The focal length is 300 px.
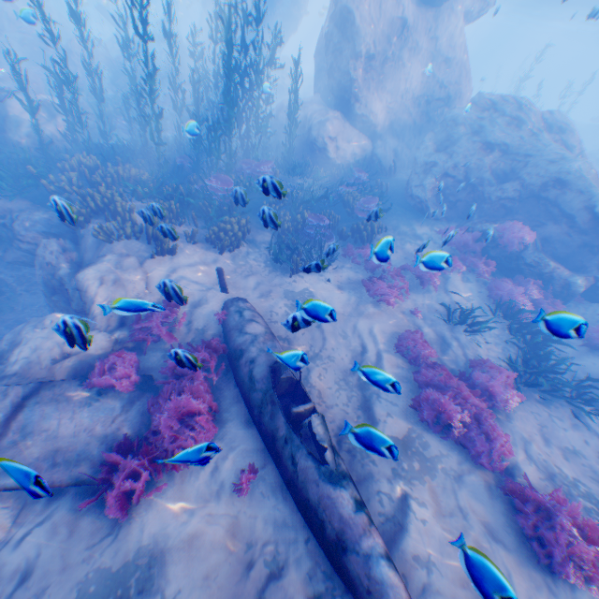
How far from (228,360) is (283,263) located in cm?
475

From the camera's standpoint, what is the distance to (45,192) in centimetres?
1120

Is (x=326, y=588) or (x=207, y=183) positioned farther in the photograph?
(x=207, y=183)

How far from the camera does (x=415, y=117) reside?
17.1 m

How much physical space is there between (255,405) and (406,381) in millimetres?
4158

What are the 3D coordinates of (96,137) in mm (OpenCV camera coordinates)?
(-11523, -9234, 17031)

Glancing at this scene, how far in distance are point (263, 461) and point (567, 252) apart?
14.0m

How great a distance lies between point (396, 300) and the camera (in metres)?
10.4

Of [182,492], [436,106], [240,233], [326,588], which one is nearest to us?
[326,588]

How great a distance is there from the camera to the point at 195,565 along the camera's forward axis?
427cm

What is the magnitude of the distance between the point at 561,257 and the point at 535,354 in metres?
5.62

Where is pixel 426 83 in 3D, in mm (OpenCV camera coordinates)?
(6967, -11851, 16453)

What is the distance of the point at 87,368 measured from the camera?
22.2 feet

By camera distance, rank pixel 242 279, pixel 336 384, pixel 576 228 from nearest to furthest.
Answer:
pixel 336 384 → pixel 242 279 → pixel 576 228

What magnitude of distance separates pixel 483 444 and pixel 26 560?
8.15 m

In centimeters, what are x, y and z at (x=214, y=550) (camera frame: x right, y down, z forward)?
(-125, 372, 443)

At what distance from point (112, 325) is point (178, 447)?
402 cm

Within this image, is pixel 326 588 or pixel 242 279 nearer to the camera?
pixel 326 588

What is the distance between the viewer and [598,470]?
680cm

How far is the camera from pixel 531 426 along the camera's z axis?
753 centimetres

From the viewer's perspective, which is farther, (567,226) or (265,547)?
(567,226)

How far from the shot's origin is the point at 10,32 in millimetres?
20484

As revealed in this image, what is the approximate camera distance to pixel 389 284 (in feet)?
34.3
